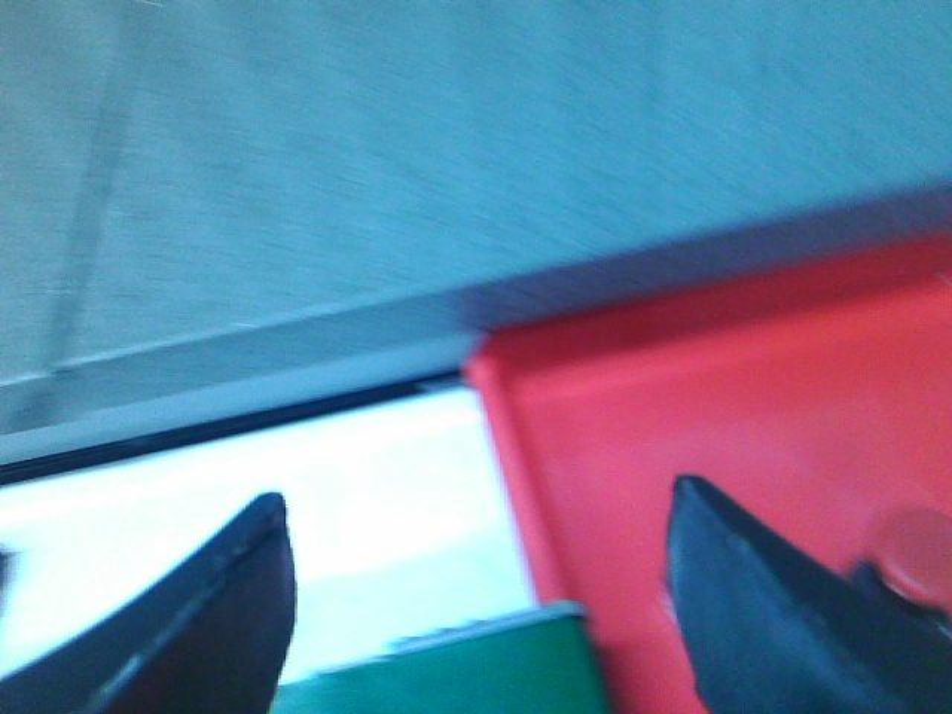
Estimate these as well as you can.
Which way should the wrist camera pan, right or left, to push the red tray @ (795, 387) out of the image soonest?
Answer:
Left
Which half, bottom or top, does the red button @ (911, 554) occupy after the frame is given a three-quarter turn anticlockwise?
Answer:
Bottom
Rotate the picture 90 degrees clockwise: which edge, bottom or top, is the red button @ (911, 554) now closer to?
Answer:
Bottom
